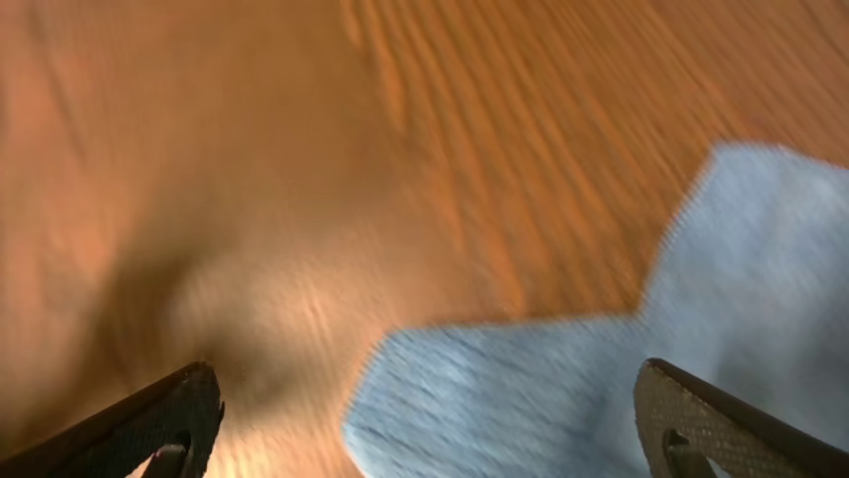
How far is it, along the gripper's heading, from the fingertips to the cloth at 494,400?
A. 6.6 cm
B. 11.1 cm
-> A. 6.6 cm
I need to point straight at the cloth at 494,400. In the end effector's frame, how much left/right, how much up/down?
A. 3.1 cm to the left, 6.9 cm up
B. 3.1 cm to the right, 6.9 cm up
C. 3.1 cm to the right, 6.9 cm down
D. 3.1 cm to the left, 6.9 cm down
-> C. 3.1 cm to the right, 6.9 cm down
